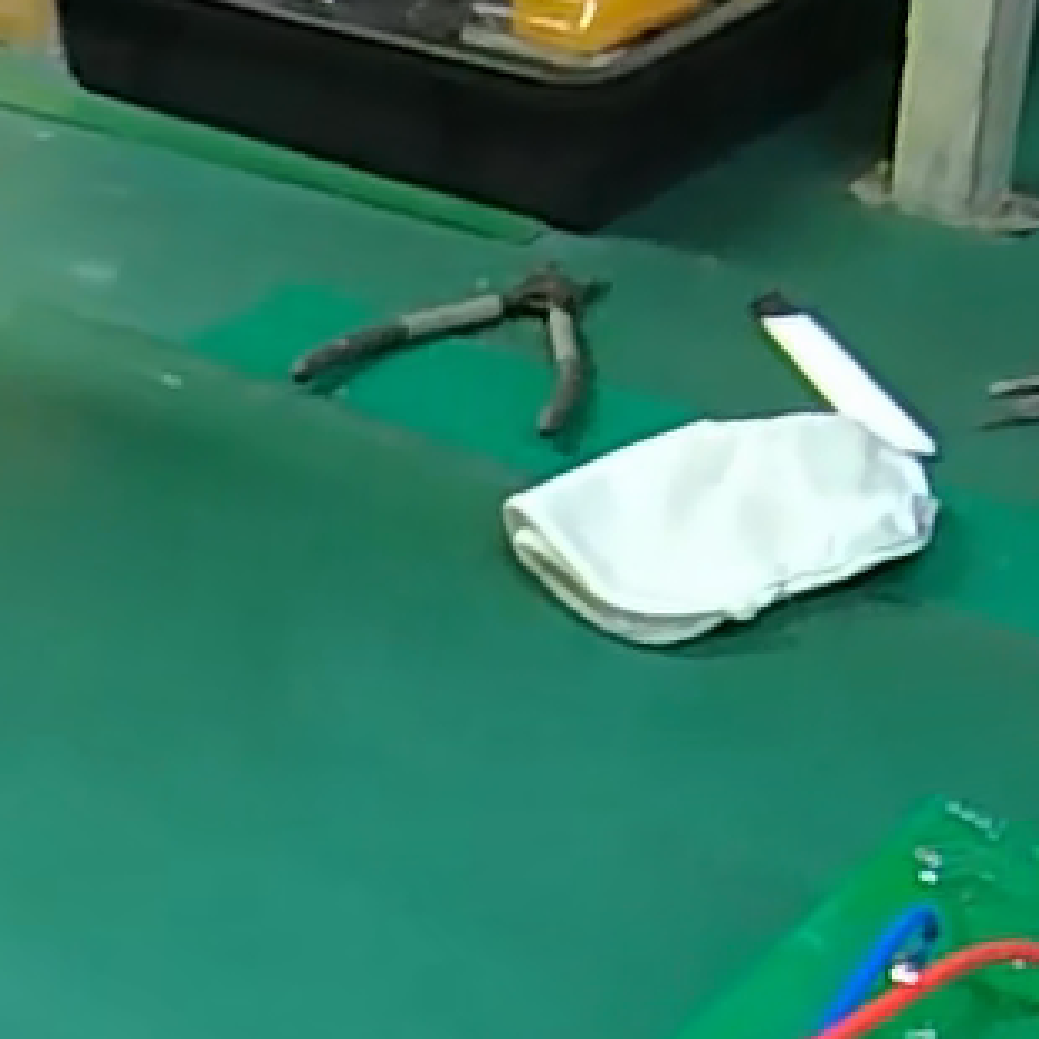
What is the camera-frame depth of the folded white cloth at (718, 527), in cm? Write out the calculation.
Edges: (543, 587), (905, 453)
Actual size across the line of sight ≈ 12.6 cm
Size in pixels = sqrt((905 - 543)^2 + (587 - 453)^2) = 386 px
Focal length ≈ 1950 px
Depth = focal length * actual size / size in pixels = 1950 * 12.6 / 386 = 63.7 cm
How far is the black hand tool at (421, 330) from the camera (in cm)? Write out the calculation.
Edges: (296, 360), (580, 419)
Actual size across the line of sight ≈ 11.4 cm
Size in pixels = sqrt((580 - 296)^2 + (419 - 360)^2) = 290 px
Depth = focal length * actual size / size in pixels = 1950 * 11.4 / 290 = 76.7 cm
